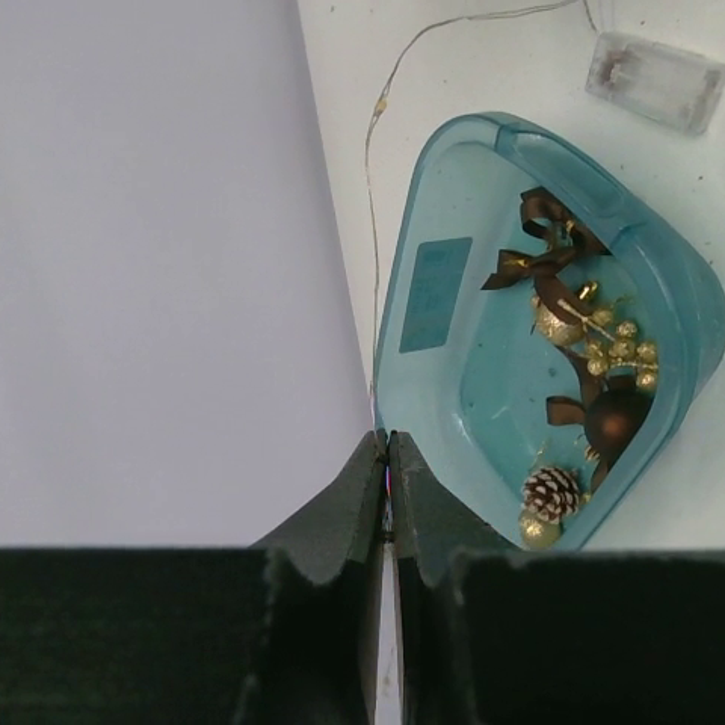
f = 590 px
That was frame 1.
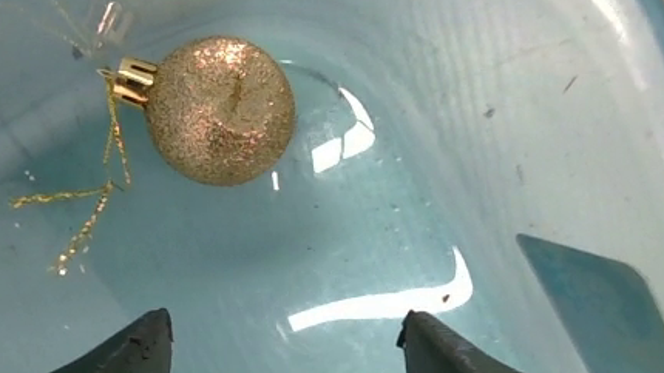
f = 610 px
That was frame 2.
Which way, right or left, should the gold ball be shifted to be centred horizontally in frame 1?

left

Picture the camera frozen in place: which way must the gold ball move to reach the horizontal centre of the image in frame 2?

right

